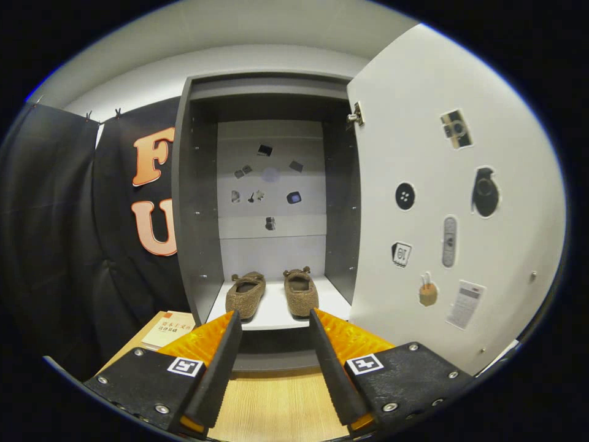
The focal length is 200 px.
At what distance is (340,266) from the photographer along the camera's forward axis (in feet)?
1.726

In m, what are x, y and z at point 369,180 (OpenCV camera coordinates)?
(0.129, -0.080, 0.320)

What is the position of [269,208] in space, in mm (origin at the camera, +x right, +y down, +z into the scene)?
(-78, -45, 617)

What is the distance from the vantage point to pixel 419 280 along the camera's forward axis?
0.194 meters

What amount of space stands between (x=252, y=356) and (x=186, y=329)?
11.21 inches

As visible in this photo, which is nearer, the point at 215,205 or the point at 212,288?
the point at 212,288

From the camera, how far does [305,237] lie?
2.097 feet

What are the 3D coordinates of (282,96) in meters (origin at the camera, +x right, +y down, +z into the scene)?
(-0.017, -0.314, 0.362)

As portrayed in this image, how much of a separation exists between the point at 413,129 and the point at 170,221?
880 millimetres

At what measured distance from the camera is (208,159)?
0.480m

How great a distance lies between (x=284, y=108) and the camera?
1.520ft

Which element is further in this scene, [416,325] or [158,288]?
[158,288]

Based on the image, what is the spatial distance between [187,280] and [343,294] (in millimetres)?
386

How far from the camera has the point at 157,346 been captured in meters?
0.398

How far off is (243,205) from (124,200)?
25.78 inches

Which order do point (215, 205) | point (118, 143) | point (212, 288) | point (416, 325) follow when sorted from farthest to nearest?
point (118, 143)
point (215, 205)
point (212, 288)
point (416, 325)

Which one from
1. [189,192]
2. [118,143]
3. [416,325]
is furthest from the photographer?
[118,143]

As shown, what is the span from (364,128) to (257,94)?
232 millimetres

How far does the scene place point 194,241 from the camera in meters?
0.370

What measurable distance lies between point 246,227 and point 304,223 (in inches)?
7.14

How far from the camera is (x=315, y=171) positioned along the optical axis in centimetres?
63.1

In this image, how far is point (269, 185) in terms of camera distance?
24.16 inches
